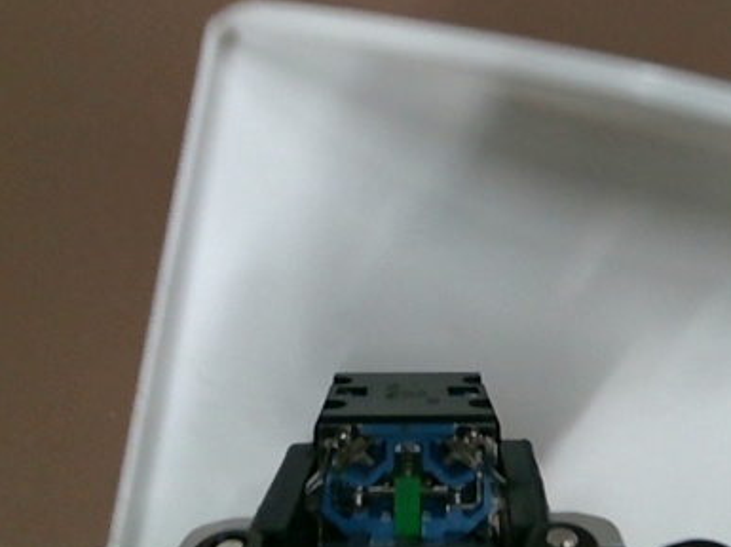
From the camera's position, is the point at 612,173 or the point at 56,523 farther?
the point at 56,523

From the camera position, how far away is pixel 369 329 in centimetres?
27.2

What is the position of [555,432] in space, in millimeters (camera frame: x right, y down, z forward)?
(70, 58, 270)

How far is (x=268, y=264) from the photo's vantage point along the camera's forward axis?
11.05 inches

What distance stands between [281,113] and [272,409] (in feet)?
0.363

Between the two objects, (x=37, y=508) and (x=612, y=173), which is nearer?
(x=612, y=173)

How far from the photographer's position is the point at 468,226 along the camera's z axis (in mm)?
258

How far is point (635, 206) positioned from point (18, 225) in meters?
0.239

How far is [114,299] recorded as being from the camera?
31.6 cm

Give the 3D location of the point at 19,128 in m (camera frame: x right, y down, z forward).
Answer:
(-0.134, -0.057, 0.300)

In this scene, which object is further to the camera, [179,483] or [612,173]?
[179,483]

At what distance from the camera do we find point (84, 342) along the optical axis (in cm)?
32.0

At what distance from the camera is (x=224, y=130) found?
0.931 ft

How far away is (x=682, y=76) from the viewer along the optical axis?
278mm

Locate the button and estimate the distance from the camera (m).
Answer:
(411,500), 0.135 m

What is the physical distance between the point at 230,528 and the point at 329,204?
156mm

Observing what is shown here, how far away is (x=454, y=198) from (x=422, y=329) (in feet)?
0.162

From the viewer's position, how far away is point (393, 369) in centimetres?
27.3
